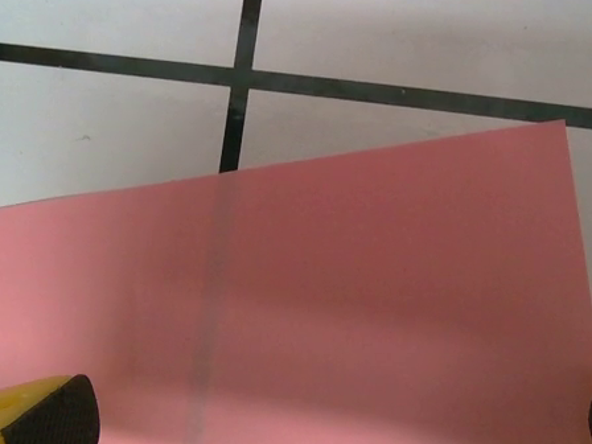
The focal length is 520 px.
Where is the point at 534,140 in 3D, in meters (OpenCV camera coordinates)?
(0.046, -0.016, 0.096)

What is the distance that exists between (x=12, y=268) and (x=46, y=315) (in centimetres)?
1.3

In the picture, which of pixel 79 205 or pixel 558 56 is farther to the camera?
pixel 79 205

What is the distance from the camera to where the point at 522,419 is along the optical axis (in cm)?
9.8

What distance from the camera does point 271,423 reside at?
108mm

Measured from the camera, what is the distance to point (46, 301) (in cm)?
11.7

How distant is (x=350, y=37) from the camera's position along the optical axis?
0.103 metres

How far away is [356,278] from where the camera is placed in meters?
0.104

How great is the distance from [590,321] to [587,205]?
0.022 metres

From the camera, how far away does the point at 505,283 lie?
9.8 cm

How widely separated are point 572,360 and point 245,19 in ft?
0.306

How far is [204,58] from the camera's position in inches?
4.30

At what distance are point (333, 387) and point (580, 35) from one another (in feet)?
0.274

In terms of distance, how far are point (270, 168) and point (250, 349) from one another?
0.122ft

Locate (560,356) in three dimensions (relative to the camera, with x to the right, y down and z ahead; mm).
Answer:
(50, 26, 96)

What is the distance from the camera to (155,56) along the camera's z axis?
0.111m

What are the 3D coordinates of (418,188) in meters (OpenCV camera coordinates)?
(0.024, -0.007, 0.101)

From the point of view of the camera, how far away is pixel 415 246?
101 mm
